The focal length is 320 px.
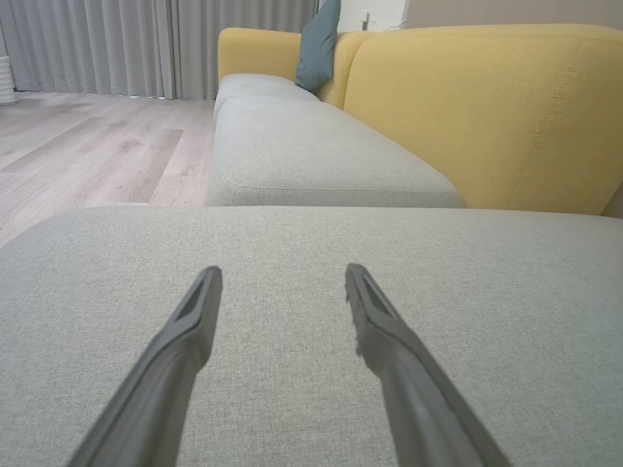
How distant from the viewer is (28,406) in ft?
0.558

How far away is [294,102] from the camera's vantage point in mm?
1353

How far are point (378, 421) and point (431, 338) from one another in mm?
88

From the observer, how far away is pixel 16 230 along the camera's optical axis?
0.931m

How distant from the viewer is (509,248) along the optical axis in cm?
40.8

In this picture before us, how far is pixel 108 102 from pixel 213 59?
114.8 centimetres

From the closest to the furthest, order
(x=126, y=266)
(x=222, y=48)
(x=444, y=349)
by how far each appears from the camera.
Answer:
(x=444, y=349)
(x=126, y=266)
(x=222, y=48)

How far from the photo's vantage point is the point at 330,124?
104.0 centimetres

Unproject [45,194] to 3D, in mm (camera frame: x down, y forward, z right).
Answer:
(-160, 1161, -1060)

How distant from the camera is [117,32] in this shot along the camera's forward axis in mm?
2935

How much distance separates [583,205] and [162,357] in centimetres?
92.9

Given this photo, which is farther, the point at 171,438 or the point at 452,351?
the point at 452,351

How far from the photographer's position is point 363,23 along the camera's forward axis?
2.180 metres

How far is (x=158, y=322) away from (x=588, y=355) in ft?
1.155

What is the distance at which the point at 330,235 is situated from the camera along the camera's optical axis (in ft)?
1.279

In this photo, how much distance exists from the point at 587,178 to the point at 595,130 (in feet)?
0.348

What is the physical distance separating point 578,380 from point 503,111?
61.9 cm

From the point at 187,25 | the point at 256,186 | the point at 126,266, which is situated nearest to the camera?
the point at 126,266

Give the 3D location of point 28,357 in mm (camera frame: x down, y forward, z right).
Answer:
(88, 198, -200)

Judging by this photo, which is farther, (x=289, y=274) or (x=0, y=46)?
(x=0, y=46)

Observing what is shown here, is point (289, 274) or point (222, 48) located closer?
point (289, 274)

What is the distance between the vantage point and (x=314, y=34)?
1.815 meters

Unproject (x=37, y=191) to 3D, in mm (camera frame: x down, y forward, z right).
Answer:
(-177, 1180, -1113)
